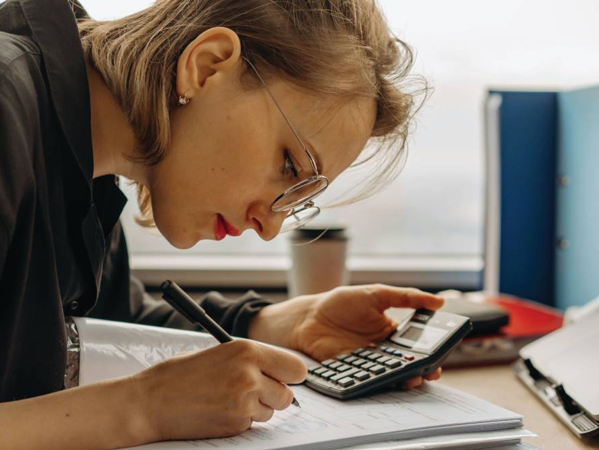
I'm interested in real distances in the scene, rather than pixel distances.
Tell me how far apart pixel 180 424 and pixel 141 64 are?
1.17 feet

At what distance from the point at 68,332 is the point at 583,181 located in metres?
0.91

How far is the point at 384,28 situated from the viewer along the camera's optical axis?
0.78 meters

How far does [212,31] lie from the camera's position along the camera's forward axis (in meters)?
0.66

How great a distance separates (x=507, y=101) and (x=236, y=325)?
725mm

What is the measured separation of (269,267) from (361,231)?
223 mm

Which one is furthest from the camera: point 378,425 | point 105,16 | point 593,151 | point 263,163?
point 105,16

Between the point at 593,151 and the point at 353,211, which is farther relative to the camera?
the point at 353,211

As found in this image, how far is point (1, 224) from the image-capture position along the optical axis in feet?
1.78

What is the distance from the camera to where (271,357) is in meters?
0.61

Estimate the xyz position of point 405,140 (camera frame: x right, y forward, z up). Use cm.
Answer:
(13, 86, 11)

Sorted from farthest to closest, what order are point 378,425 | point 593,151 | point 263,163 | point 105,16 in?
point 105,16 → point 593,151 → point 263,163 → point 378,425

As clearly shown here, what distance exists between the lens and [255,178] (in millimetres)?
701

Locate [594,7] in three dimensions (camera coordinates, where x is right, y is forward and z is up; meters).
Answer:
(0.59, 1.35, 0.44)

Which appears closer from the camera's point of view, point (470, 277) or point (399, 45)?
point (399, 45)

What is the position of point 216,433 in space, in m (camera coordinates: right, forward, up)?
(-0.07, 0.56, -0.17)

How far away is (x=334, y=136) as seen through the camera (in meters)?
0.71

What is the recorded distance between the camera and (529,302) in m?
1.29

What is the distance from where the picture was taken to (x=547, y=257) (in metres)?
1.32

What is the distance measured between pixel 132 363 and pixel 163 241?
2.79ft

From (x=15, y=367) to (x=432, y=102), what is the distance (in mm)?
1044

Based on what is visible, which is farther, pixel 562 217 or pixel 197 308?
pixel 562 217

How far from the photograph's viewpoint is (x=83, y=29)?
782 millimetres
